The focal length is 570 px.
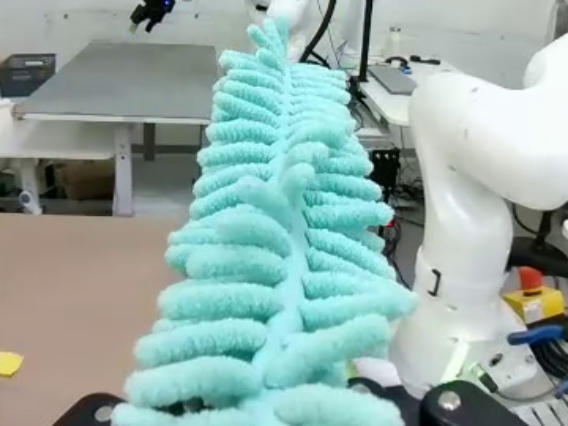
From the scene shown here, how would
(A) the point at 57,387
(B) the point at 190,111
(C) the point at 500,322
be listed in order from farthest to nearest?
(B) the point at 190,111 > (C) the point at 500,322 > (A) the point at 57,387

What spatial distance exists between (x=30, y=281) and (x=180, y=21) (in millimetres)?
2744

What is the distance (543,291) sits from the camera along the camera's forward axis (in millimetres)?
831

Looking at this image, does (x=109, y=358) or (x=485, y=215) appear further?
(x=485, y=215)

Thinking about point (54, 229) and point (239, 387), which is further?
point (54, 229)

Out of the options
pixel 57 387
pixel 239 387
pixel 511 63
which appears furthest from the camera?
pixel 511 63

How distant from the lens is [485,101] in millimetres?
585

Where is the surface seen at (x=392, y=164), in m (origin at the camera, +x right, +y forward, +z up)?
(0.366, 1.907, 0.159)

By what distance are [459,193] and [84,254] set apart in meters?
0.469

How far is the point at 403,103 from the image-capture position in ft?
6.417

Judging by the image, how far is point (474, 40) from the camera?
3540 mm

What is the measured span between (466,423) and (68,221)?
0.763 m

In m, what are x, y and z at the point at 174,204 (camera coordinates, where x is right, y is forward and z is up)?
(-0.386, 1.999, 0.028)

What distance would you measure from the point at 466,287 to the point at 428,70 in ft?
6.536

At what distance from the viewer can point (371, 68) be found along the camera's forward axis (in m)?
2.380

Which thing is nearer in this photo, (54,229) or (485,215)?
(485,215)

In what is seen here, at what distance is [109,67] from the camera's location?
205.8cm

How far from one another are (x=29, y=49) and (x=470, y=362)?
314.9cm

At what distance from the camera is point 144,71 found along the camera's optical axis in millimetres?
1991

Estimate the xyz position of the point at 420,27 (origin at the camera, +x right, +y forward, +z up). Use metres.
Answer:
(0.883, 3.442, 1.161)

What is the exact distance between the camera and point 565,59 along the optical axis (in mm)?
569

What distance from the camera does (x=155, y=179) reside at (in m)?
2.280

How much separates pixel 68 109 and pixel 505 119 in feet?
4.314
